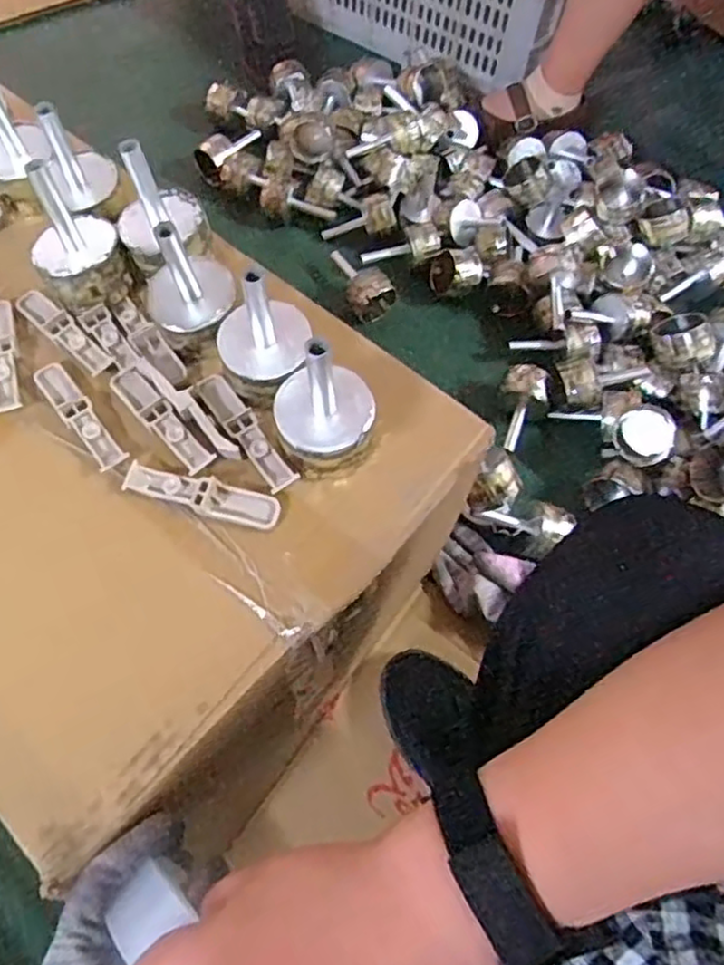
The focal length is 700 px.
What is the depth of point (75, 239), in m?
0.46
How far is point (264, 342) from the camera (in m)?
0.41
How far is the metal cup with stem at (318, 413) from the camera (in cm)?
41.8
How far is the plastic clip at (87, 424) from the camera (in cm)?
47.1
